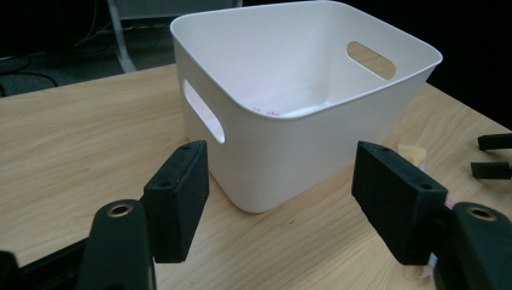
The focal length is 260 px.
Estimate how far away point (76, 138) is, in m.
0.325
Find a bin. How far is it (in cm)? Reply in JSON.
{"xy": [290, 77], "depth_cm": 42.0}
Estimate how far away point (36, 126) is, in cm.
33.0
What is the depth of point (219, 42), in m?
0.309
